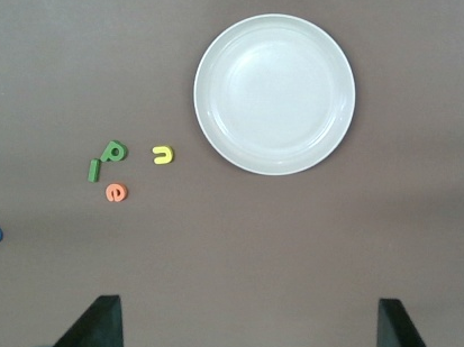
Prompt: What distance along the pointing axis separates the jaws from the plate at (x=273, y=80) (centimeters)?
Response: About 40.3 cm

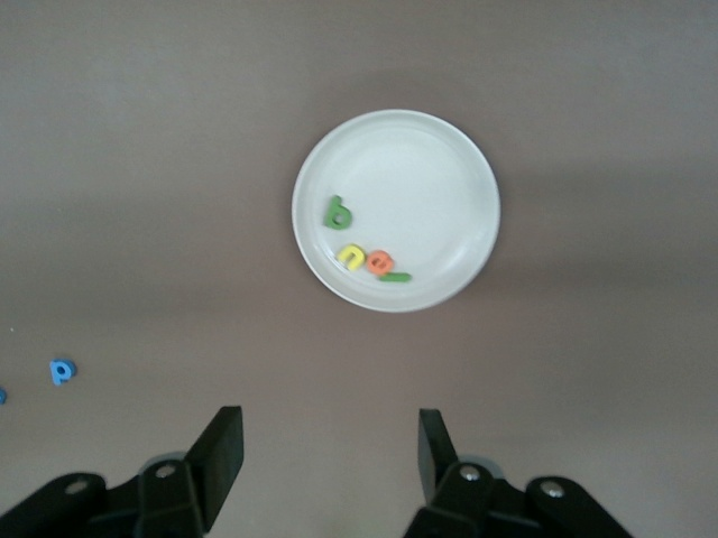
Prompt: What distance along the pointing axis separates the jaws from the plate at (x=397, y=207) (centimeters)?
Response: About 28.6 cm

